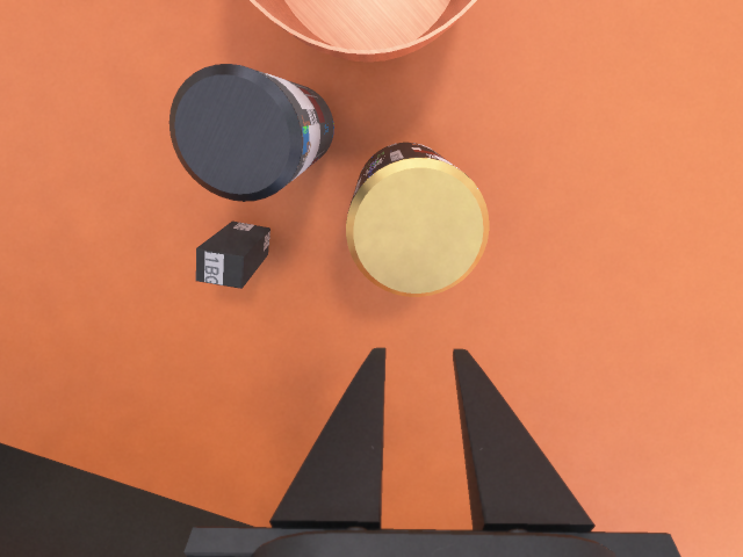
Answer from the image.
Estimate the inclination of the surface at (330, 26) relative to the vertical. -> 90°
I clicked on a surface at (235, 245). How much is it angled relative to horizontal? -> 90°
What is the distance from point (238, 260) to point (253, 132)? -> 11.0 centimetres
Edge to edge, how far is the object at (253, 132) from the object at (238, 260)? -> 5.2 centimetres
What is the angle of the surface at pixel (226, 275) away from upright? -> 90°
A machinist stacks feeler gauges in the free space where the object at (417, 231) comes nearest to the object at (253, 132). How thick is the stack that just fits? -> 2.8 centimetres
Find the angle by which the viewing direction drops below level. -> 67°
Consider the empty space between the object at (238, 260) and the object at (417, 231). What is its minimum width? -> 7.1 centimetres
